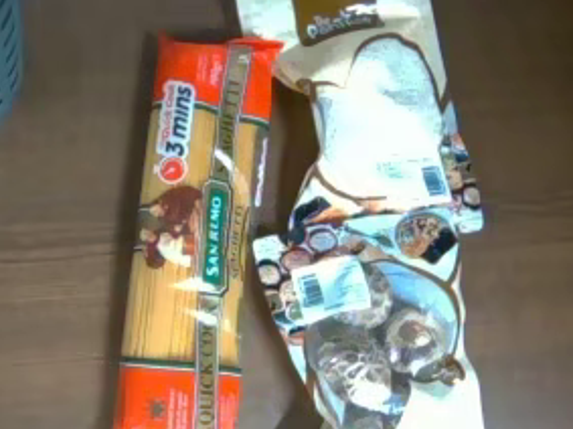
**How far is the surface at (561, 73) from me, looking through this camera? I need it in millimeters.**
about 589 millimeters

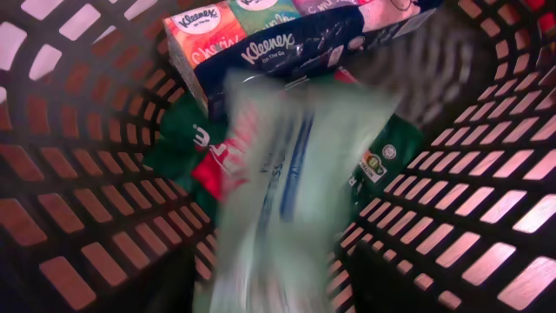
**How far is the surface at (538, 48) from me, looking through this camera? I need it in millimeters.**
about 266 millimeters

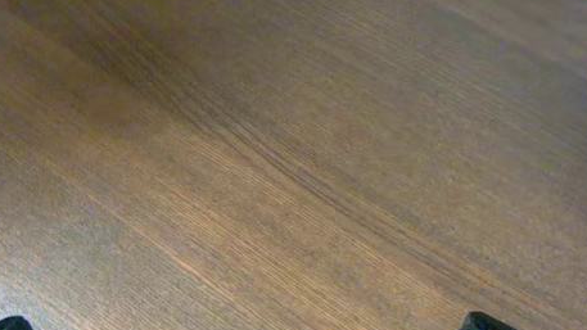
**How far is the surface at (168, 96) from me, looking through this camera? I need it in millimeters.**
about 368 millimeters

